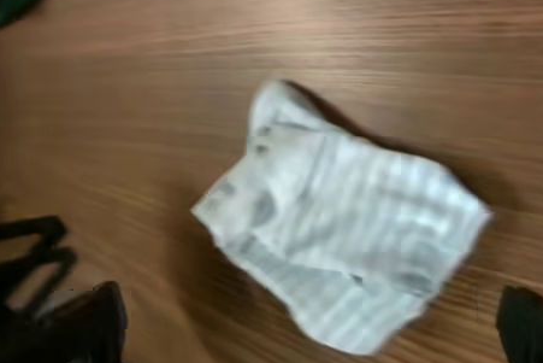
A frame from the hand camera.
### How far should I advance the hand so its fingertips are level with the garment located at column 341, row 216?
Approx. 0.11 m

### quick check: the garment located at column 341, row 216 left or right of the tool tip
Right

